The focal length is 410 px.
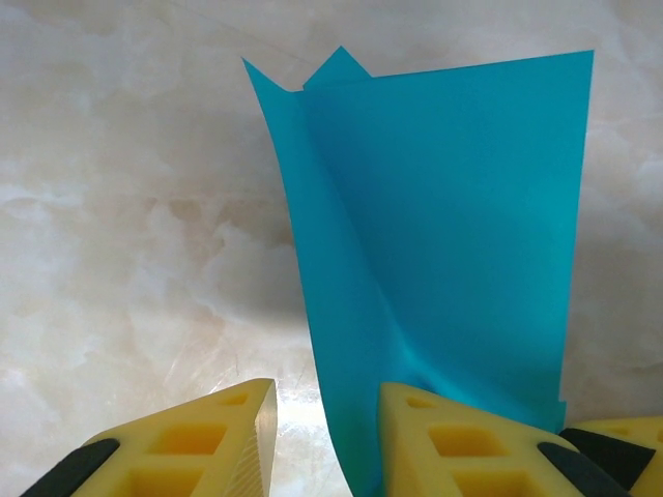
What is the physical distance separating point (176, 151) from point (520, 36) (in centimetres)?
11.0

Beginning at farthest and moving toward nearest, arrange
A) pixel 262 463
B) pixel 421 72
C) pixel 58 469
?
pixel 421 72 → pixel 262 463 → pixel 58 469

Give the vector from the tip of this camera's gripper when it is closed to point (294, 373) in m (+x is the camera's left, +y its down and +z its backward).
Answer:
(0.011, 0.006, -0.041)

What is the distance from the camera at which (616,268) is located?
0.422ft

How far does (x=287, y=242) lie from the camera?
0.13 meters

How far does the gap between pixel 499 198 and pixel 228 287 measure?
3.54 inches

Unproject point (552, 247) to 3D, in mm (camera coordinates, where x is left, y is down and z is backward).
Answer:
(-72, -1, -128)

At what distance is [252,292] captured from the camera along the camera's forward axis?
13.2cm

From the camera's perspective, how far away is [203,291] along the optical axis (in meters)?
0.13

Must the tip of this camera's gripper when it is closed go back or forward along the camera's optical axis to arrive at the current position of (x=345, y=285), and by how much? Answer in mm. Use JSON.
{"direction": "forward", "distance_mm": 35}

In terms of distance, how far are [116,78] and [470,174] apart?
11.3 cm

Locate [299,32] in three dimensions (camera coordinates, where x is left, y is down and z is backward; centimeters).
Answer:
(0.7, -6.6, -12.1)

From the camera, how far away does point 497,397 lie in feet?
0.44

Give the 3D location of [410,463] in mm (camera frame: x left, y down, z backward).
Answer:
(-13, 33, -63)

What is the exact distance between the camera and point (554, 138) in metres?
0.12

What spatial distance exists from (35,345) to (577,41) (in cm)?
19.7

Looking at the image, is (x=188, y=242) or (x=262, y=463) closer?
(x=262, y=463)

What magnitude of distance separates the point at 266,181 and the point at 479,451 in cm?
9.2

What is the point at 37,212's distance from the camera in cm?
13.0

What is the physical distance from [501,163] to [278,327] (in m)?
0.09

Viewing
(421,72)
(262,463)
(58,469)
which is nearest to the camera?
(58,469)

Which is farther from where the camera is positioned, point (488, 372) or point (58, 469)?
point (488, 372)

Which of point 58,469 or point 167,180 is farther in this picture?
point 167,180

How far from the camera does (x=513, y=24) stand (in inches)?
4.73

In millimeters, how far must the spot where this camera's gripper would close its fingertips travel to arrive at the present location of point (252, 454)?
27

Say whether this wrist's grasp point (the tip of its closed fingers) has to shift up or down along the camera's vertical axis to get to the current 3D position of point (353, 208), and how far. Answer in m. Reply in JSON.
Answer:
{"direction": "up", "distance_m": 0.048}

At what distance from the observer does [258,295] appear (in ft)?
0.43
